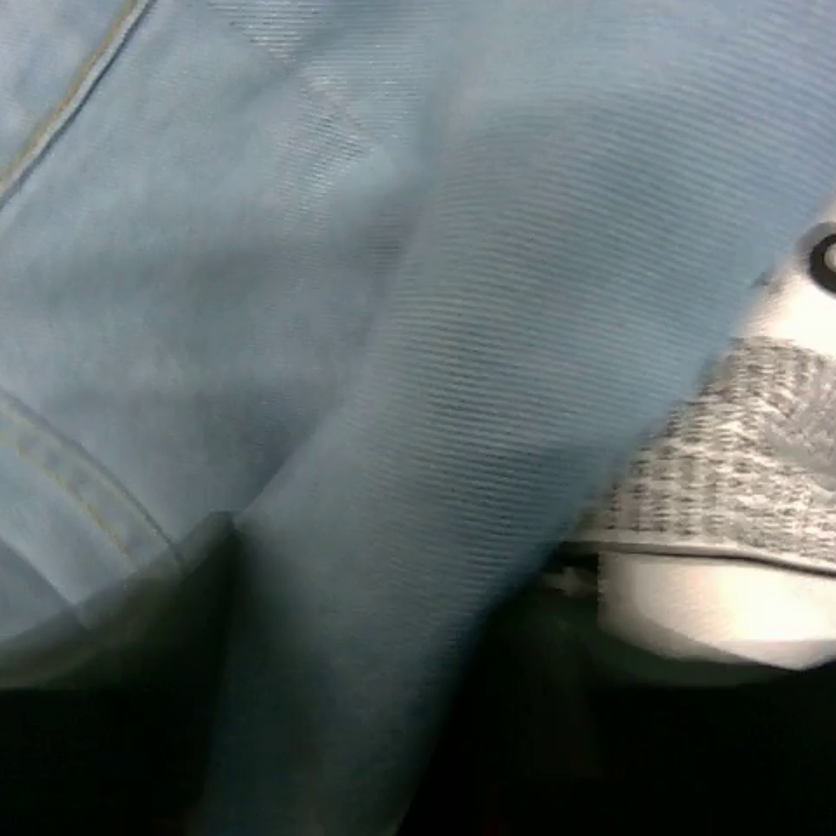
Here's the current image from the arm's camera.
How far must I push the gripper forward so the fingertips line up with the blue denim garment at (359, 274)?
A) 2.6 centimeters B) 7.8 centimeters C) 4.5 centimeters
C)
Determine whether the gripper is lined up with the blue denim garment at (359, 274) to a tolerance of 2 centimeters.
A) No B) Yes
A)
